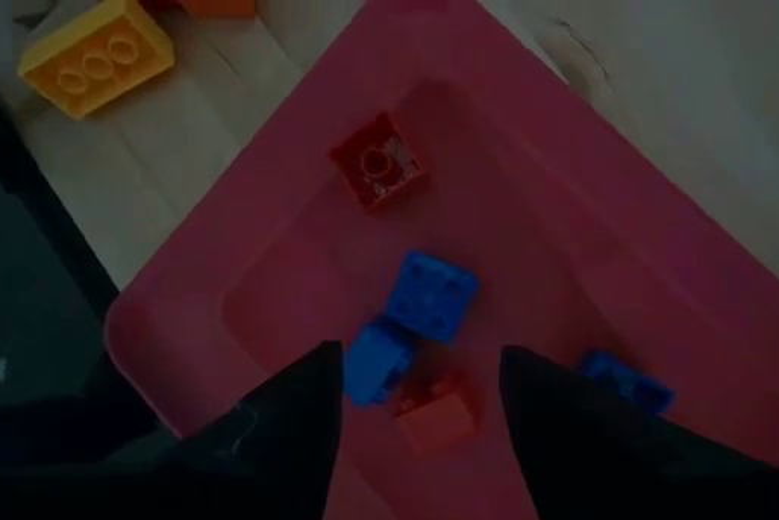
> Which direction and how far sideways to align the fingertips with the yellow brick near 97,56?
left 5.7 in
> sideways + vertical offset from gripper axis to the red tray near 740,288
right 5.5 in / down 0.8 in
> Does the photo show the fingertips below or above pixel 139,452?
above
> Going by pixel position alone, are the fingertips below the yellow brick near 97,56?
yes
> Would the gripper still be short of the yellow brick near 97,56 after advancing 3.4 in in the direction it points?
yes
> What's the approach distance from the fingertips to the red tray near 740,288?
3.7 in
